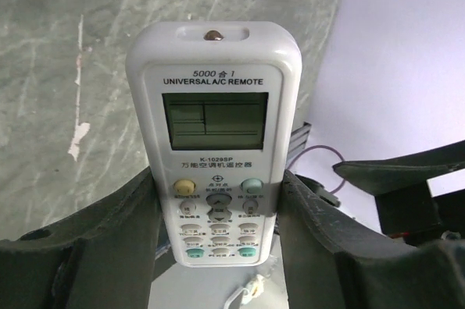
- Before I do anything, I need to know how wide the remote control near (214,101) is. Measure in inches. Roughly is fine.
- around 2 inches
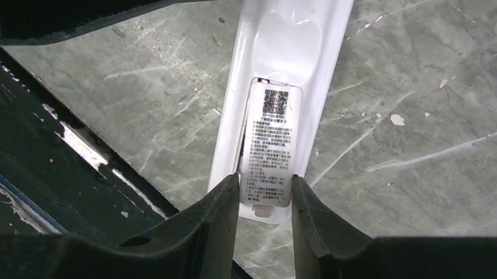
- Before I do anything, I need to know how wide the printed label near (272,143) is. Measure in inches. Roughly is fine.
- around 1 inch
